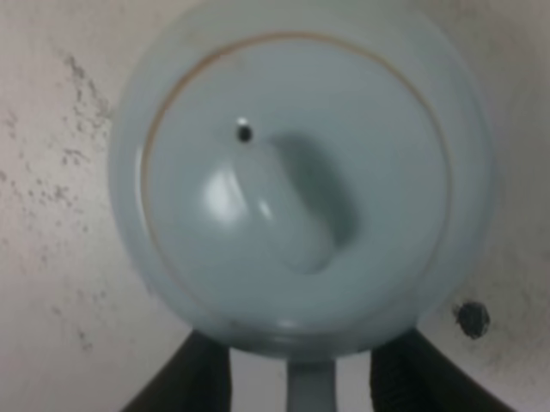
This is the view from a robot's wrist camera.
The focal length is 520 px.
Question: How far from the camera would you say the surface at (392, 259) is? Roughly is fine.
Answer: ~8 cm

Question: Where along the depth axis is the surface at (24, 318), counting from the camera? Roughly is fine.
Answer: ~17 cm

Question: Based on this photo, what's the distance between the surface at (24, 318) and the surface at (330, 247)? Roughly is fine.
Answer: ~14 cm

